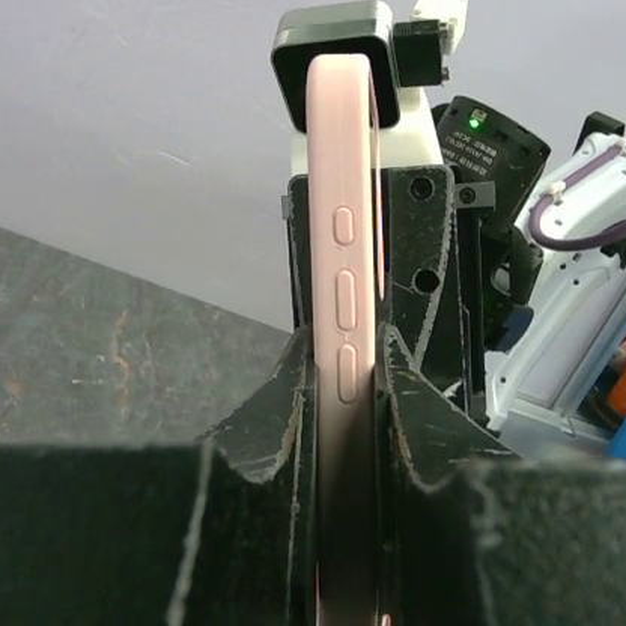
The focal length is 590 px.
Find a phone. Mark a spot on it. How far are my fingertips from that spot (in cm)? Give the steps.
Where the fingertips would meet: at (351, 340), depth ≈ 14.9 cm
Phone: at (340, 98), depth ≈ 11.4 cm
Ahead = object depth - fingertip depth = 11.4 - 14.9 = -3.5 cm
Right of the fingertips ≈ -0.2 cm
Down from the fingertips ≈ -5.1 cm
Total distance = √(ahead² + right² + down²) = √((-3.5)² + (-0.2)² + (-5.1)²) = 6.2 cm
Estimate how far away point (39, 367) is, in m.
0.600
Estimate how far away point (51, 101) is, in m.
0.767
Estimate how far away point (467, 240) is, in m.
0.218
